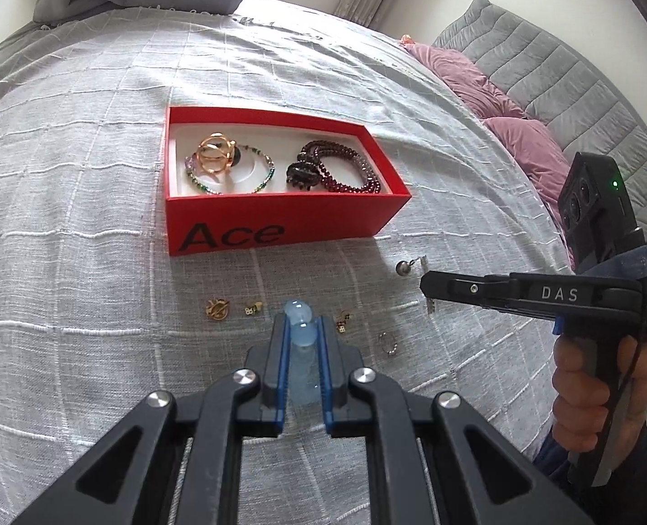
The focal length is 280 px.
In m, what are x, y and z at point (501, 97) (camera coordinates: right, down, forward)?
(0.866, -0.762, 0.948)

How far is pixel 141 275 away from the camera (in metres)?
0.15

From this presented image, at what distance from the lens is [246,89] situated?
29.8cm

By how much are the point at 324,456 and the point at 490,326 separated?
22.5 centimetres

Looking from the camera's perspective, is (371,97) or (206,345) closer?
(206,345)

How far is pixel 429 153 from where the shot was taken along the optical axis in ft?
1.23

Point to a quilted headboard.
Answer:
[541, 73]

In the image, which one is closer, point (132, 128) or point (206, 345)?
point (206, 345)

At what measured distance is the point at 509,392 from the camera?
23.1cm

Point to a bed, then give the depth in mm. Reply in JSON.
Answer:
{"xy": [88, 195], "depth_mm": 153}

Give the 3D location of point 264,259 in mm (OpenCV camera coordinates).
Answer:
(-41, -2, 193)

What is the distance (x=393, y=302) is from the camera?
8.78 inches

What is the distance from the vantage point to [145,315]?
0.455 feet

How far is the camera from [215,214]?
0.14 meters

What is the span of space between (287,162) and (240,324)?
12.1 centimetres

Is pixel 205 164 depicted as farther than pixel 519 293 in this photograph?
Yes

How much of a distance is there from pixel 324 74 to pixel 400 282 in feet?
1.19

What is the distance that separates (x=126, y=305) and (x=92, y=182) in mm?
114

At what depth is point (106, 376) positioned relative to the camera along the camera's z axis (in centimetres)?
11.2
